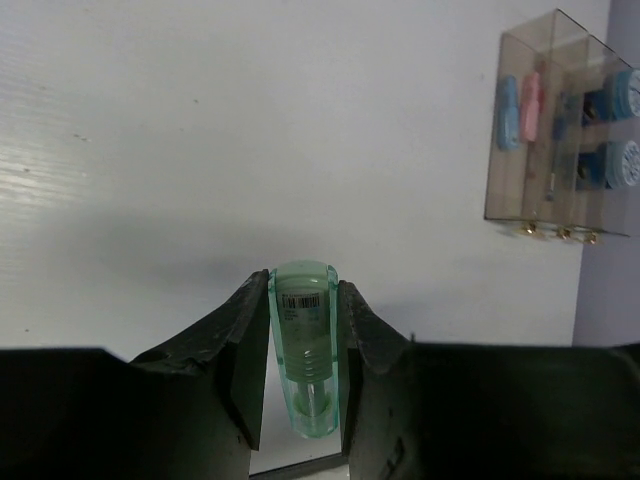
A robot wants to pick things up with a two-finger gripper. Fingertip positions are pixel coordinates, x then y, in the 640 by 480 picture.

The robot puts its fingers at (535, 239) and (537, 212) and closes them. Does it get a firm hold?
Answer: Yes

